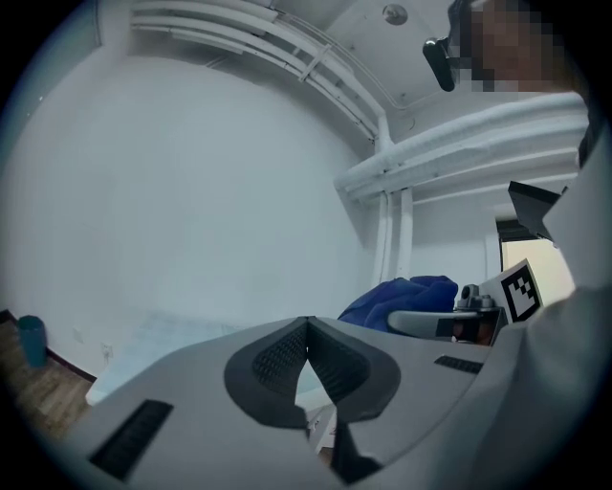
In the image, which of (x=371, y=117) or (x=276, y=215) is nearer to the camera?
(x=276, y=215)

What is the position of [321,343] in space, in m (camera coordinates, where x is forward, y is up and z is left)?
(0.083, -0.063, -0.010)

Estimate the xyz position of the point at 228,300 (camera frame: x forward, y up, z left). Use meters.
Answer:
(0.738, -0.310, 0.451)

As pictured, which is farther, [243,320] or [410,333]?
[243,320]

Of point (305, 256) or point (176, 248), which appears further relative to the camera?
point (305, 256)

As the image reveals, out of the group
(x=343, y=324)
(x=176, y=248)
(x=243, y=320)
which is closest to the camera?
(x=343, y=324)

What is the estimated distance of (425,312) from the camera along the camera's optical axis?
0.126 metres

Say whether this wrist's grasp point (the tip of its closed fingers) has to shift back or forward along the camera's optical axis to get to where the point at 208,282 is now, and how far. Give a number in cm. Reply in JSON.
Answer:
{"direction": "forward", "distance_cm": 58.1}

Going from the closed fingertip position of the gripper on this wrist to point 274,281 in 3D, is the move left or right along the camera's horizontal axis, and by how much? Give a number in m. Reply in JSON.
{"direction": "left", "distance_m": 0.213}

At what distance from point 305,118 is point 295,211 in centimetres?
97.5

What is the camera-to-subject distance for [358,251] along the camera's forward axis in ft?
4.484

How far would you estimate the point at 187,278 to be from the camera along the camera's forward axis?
63.2 cm

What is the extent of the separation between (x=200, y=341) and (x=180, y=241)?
1.660 feet

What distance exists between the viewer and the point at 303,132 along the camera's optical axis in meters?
1.085

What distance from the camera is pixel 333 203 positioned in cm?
121.7

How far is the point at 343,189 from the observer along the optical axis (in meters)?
1.302

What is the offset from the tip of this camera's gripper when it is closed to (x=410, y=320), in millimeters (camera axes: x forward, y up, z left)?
(22, -31, -109)

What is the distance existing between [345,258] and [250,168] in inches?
40.84

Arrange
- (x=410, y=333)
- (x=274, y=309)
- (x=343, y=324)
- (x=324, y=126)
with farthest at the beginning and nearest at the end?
1. (x=324, y=126)
2. (x=274, y=309)
3. (x=410, y=333)
4. (x=343, y=324)

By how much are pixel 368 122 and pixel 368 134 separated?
0.132 meters

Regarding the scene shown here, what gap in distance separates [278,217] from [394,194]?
0.960m

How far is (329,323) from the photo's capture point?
9.4 cm

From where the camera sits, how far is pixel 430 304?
13.0 cm

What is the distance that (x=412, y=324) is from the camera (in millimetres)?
129

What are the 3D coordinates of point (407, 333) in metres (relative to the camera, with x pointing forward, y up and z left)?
(0.128, -0.099, -0.113)

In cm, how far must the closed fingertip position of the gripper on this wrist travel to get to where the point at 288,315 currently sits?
93.7

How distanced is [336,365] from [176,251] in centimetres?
88.7
